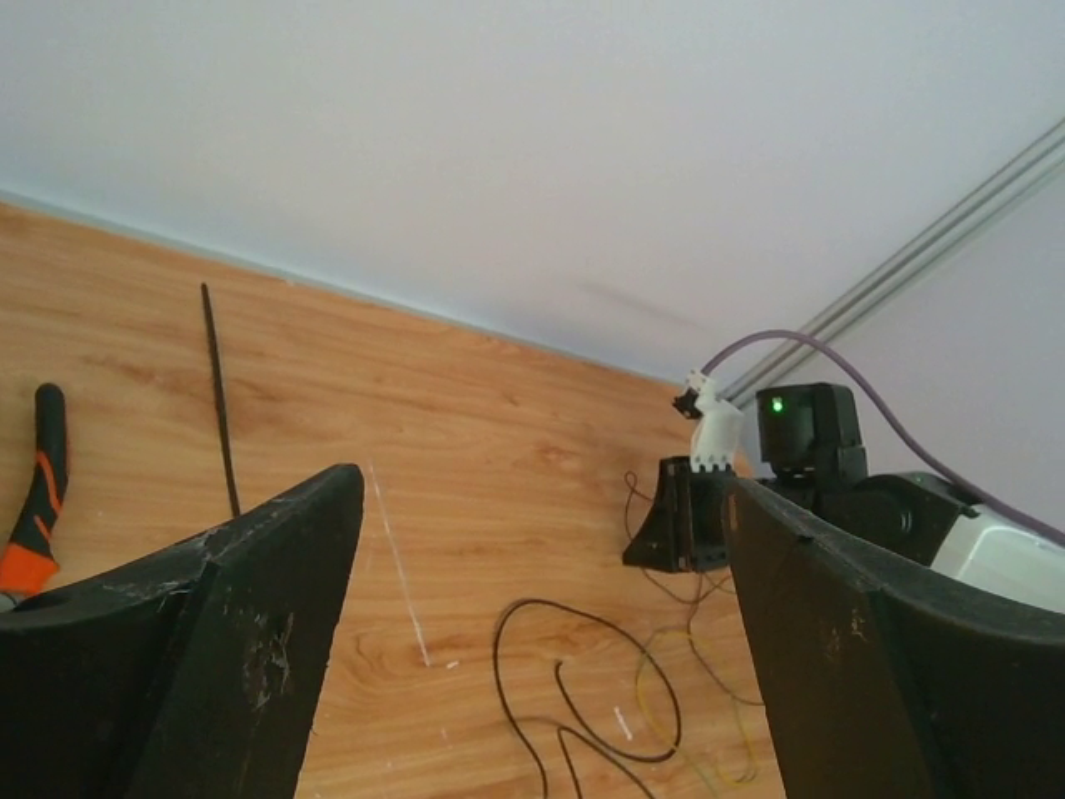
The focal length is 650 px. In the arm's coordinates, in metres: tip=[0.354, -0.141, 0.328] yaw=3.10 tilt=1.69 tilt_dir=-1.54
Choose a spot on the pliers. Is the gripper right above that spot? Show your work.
Pliers: pixel (27, 565)
Going straight down, the gripper lands: below the image
Gap right in the image ≈ -0.132 m
Gap up in the image ≈ 0.086 m
Image right, in the arm's axes = (cos(yaw), sin(yaw)) = (cos(3.10), sin(3.10)) = (-0.999, 0.042)
Image up, in the arm's axes = (-sin(yaw), cos(yaw)) = (-0.042, -0.999)
Move = gap right × image right + gap up × image up = -0.132 × (-0.999, 0.042) + 0.086 × (-0.042, -0.999) = (0.128, -0.091) m
Goal = tip + move = (0.354, -0.141) + (0.128, -0.091) = (0.482, -0.232) m
Length of the move = √(0.128² + (-0.091)²) = 0.157 m
Lined up (within 0.02 m)? 0.157 ≥ 0.02, so no
